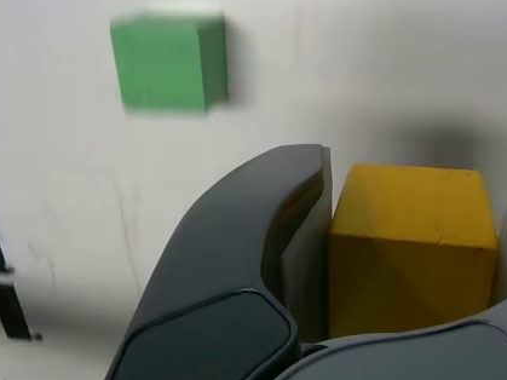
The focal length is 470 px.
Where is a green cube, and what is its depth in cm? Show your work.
Location: (171, 61)
Edge pixels: (115, 62), (226, 62)
Size in the image = 226 - 115 = 111 px
True size ≈ 5.4 cm
Distance from the camera = focal length * true size / size in the image = 470 * 5.4 / 111 = 22.9 cm
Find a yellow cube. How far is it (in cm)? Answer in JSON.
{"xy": [415, 248], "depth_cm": 11.0}
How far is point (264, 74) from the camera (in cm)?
24.7
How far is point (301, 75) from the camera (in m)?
0.245
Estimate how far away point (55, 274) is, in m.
0.332
